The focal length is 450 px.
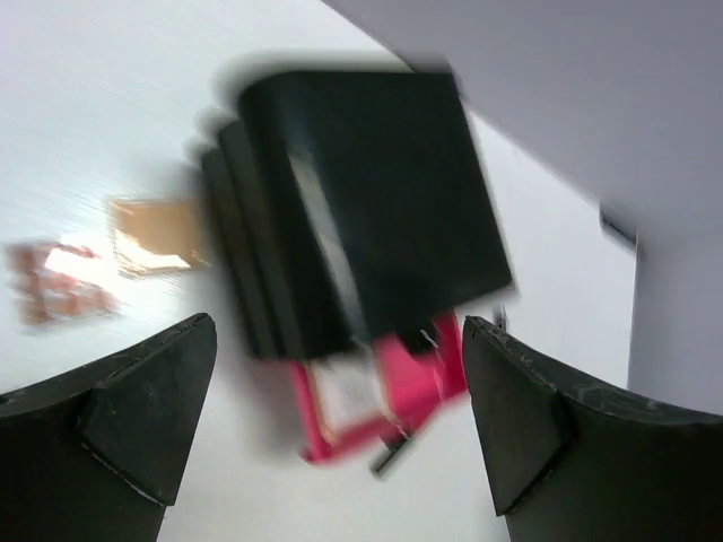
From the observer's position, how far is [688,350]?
701 millimetres

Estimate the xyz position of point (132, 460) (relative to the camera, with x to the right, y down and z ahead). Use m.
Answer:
(-0.048, 0.040, 0.096)

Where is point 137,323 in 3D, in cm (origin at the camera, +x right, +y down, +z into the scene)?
(-18.5, 4.1, 37.8)

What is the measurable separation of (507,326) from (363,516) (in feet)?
0.98

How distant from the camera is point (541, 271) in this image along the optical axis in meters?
0.64

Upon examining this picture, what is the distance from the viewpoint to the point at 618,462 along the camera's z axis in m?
0.06

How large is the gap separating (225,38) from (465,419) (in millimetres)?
502

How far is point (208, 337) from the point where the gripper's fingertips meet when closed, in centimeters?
4.2

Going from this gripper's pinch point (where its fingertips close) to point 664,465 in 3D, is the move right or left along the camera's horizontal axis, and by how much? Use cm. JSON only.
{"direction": "right", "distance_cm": 4.3}

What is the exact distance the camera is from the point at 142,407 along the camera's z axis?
10.0 centimetres

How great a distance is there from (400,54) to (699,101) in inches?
14.05

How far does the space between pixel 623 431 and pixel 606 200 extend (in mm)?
784

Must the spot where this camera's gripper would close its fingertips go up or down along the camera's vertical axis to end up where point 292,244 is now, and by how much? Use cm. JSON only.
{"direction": "up", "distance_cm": 3.6}

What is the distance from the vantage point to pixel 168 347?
11.3 cm

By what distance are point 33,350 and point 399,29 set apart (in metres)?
0.51

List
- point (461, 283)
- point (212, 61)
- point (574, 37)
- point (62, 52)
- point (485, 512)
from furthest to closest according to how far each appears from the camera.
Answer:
point (485, 512) → point (574, 37) → point (212, 61) → point (62, 52) → point (461, 283)

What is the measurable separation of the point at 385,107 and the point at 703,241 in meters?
0.73

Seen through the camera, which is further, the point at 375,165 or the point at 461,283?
the point at 461,283

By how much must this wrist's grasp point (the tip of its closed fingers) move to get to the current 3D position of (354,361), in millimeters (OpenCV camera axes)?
(6, 58, 233)

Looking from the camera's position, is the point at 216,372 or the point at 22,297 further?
the point at 216,372

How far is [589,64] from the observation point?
50.8 centimetres

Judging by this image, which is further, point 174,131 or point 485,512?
point 485,512

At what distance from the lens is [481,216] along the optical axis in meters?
0.34

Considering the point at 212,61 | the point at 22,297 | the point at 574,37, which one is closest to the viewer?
the point at 22,297

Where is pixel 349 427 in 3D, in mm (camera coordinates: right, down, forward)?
(-3, 129, 376)

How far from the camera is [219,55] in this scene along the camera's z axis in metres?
0.45

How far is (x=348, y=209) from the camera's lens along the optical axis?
28.0cm
